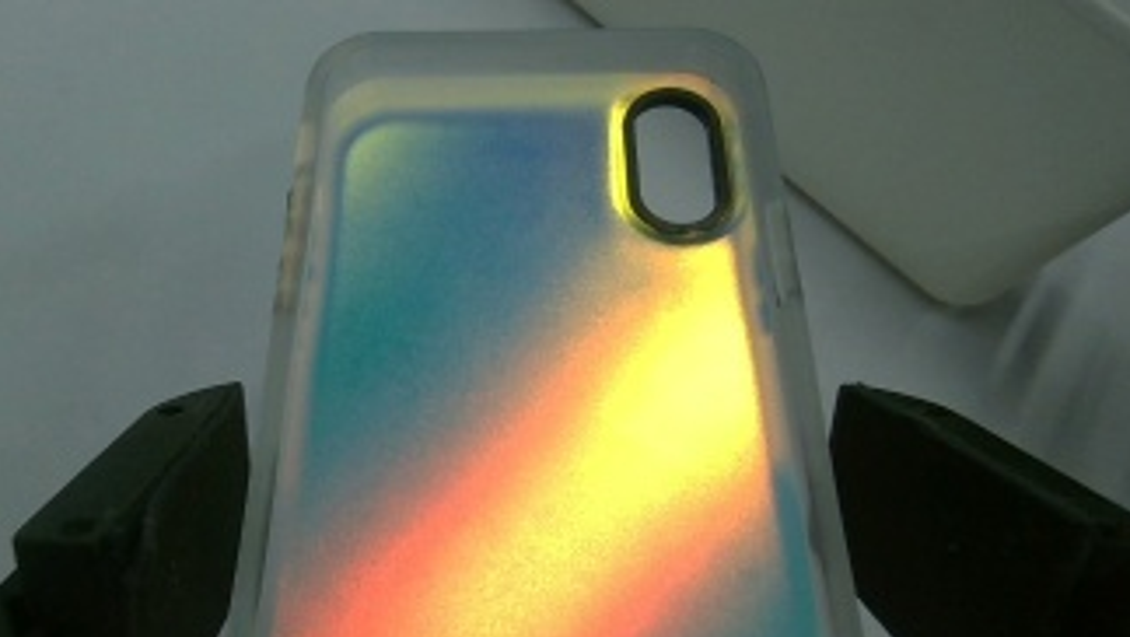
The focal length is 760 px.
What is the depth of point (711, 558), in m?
0.081
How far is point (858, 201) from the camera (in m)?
0.266
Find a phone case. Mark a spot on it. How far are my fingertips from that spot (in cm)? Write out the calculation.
Where the fingertips would meet: pixel (526, 434), depth ≈ 11.2 cm
Phone case: pixel (540, 509), depth ≈ 8.3 cm
Forward = object depth − fingertip depth = 8.3 − 11.2 = -2.9 cm
Right of the fingertips ≈ -0.1 cm
Down from the fingertips ≈ 0.8 cm
Total distance = √(forward² + right² + down²) = √((-2.9)² + (-0.1)² + 0.8²) = 3.0 cm
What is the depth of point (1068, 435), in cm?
26.0
